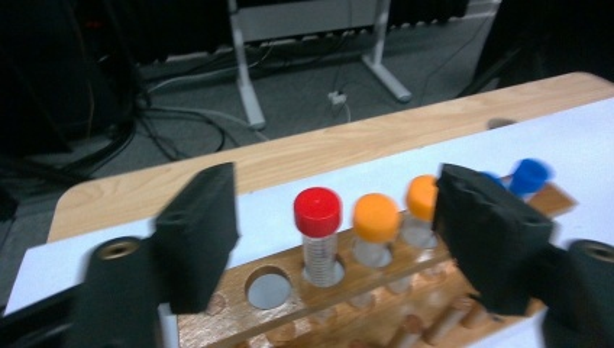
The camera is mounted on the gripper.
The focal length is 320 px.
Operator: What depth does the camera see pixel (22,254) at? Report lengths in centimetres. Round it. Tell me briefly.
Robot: Pixel (22,254) appears at a camera distance of 101 cm.
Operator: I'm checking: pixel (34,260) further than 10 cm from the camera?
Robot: Yes
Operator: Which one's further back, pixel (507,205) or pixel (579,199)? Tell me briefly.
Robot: Between pixel (507,205) and pixel (579,199), the more distant from the lens is pixel (579,199).
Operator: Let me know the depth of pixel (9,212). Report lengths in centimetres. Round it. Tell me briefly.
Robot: The camera is separated from pixel (9,212) by 111 cm.
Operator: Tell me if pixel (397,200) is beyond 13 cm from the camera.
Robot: Yes
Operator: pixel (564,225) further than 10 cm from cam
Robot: Yes
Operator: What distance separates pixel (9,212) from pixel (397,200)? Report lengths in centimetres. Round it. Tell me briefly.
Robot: As the crow flies, pixel (9,212) to pixel (397,200) is 140 cm.
